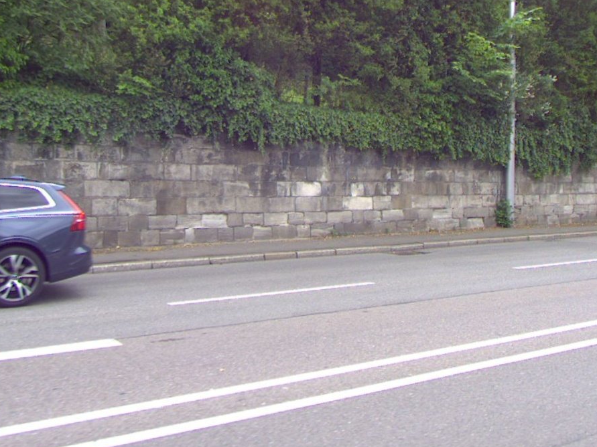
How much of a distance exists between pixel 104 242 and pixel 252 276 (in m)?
2.26

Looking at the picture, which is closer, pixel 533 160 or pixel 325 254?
pixel 325 254

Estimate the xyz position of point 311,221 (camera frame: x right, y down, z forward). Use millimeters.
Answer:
(260, -46, 14385)

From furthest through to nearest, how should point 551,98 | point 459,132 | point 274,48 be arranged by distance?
point 551,98 > point 459,132 > point 274,48

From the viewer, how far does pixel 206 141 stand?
1285cm

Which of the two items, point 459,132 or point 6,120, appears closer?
point 6,120

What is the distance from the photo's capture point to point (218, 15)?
12328mm

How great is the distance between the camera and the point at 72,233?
25.2 feet

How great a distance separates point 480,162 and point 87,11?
10.9m

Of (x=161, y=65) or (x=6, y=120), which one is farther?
(x=161, y=65)

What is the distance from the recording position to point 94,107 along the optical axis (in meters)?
11.2

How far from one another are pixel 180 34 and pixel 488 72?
28.3ft

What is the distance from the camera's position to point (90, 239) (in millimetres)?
7799

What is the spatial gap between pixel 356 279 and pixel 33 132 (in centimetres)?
586

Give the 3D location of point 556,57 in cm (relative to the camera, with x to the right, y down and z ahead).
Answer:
(732, -457, 1900)

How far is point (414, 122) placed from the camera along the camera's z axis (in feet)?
51.2

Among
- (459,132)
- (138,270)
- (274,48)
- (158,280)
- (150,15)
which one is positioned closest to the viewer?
(158,280)

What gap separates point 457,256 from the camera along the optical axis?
1179cm

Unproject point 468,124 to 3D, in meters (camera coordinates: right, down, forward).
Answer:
(4.29, -2.43, 16.92)

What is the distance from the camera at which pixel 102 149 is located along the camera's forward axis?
1158 cm

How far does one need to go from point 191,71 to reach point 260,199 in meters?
2.94

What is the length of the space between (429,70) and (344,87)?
108 inches

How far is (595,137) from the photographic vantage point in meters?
19.7
